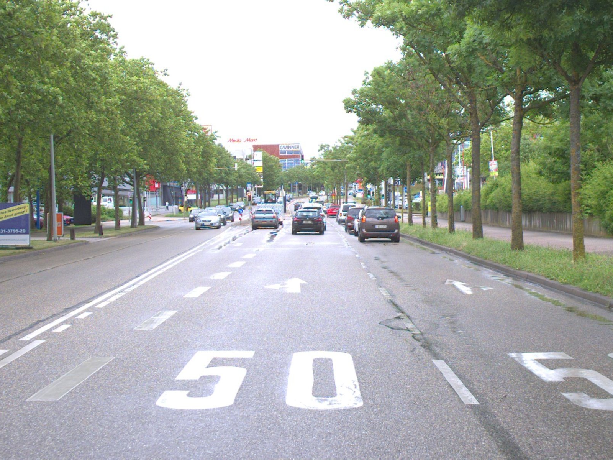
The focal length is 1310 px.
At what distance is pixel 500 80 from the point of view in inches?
1614

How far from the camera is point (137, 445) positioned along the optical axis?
8.41 meters

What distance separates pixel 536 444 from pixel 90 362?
18.2 feet

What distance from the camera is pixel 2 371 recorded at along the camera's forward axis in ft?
39.5

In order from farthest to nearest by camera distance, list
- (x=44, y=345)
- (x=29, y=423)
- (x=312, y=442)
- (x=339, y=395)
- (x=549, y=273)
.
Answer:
(x=549, y=273)
(x=44, y=345)
(x=339, y=395)
(x=29, y=423)
(x=312, y=442)

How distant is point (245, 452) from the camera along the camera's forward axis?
26.6 feet

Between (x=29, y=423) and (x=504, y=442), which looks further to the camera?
(x=29, y=423)

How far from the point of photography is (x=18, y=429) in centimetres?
896

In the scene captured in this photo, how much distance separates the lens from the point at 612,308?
19.6 m

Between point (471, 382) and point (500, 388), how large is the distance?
0.50 meters

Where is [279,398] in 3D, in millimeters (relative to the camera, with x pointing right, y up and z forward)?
(-211, -1330, 10417)

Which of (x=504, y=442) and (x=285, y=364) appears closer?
(x=504, y=442)

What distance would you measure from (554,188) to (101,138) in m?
24.9

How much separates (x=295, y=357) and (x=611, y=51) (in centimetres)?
1573

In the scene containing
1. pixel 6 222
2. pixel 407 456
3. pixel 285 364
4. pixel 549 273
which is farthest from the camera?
pixel 6 222

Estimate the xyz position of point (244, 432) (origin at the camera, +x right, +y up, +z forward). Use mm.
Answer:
(-419, -1348, 8833)

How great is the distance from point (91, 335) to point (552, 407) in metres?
6.94

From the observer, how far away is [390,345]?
14.3 metres

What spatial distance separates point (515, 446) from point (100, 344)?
277 inches

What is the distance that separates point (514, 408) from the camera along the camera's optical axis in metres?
10.1

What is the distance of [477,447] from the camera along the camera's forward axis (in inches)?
330

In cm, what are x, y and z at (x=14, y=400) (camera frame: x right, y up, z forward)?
(-229, -132, 1033)

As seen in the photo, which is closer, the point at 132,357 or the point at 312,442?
the point at 312,442
